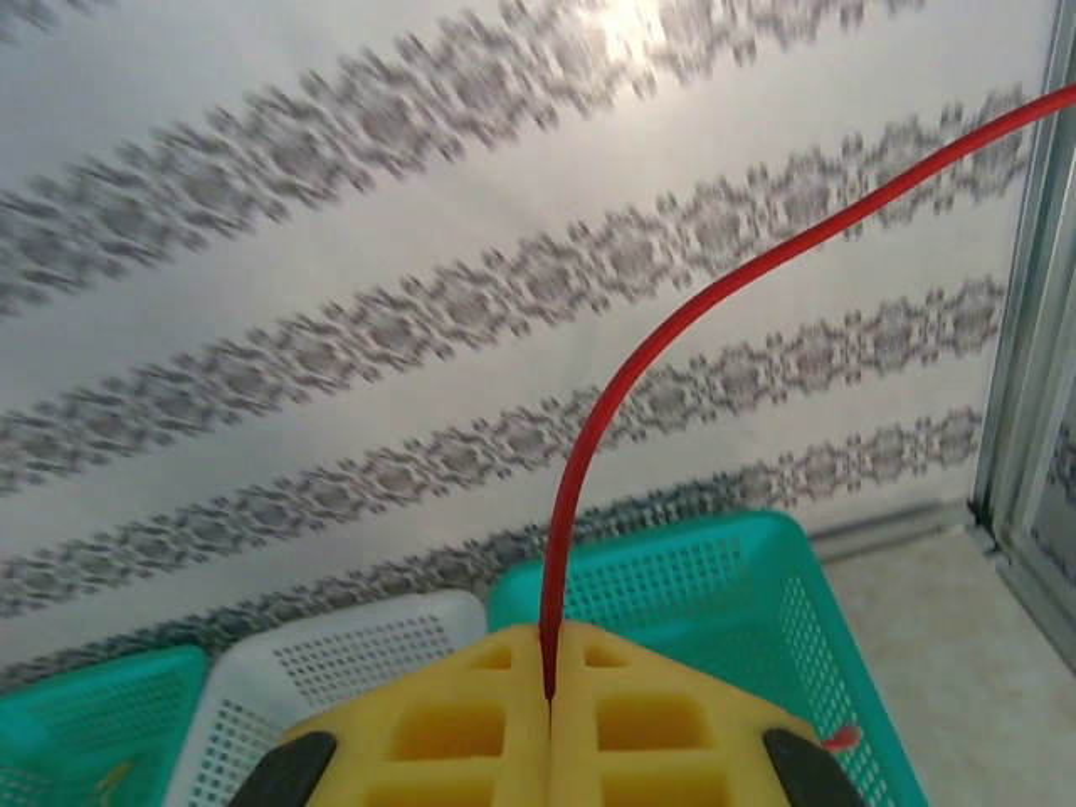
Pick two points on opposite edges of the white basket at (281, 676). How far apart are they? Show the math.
Physical size ~ 23.9 cm
Opposite edges: (180, 757), (432, 593)
Apparent size = sqrt((432 - 180)**2 + (757 - 593)**2) = 301 px
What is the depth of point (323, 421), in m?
0.521
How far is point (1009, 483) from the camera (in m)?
0.584
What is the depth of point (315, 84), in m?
0.370
